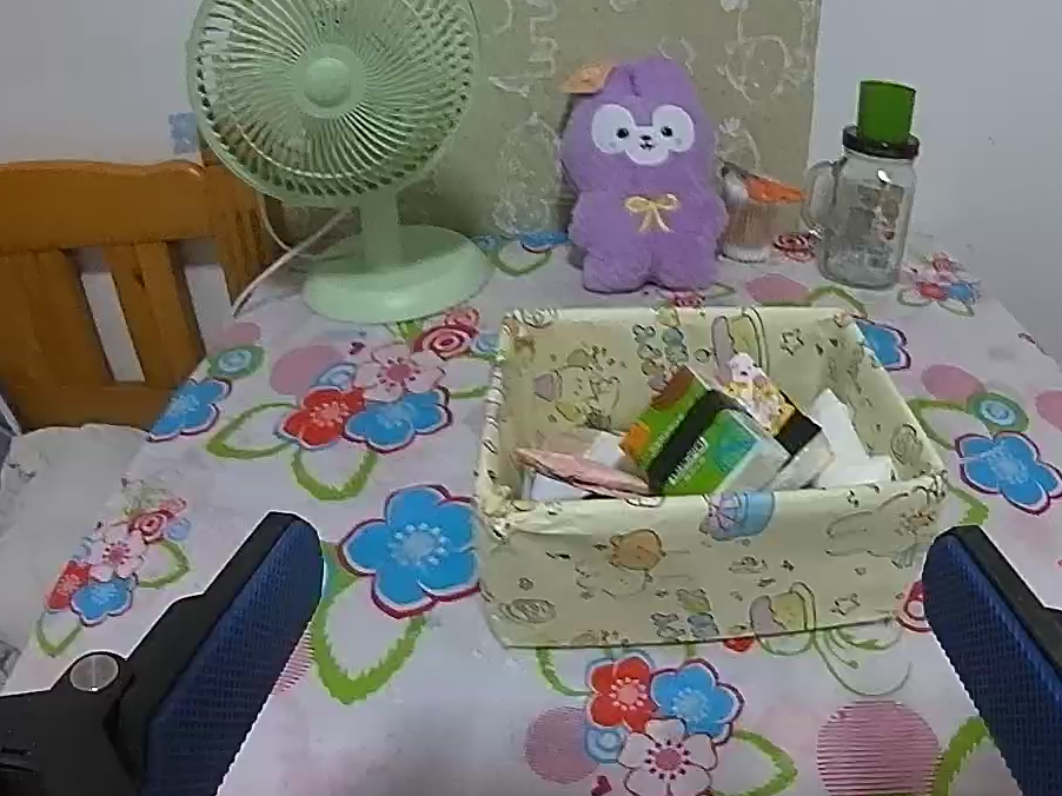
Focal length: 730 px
Which way should the camera pan to push the wooden headboard near (x=6, y=279) further from the centre of the view, left or right?
right
If you number the objects in this photo along a horizontal line so that the green desk fan near (x=332, y=45) gets a smaller number than the purple plush toy near (x=641, y=146), do you start counting from the right or left?
left
If you cut the picture in two and binned the half without the green lid near (x=882, y=104), which half, left or right, did you bin?
left
If the image were wrongly displayed as its mirror image, which way would one look from the green lid near (x=882, y=104) to find the purple plush toy near (x=641, y=146), left or right?
right
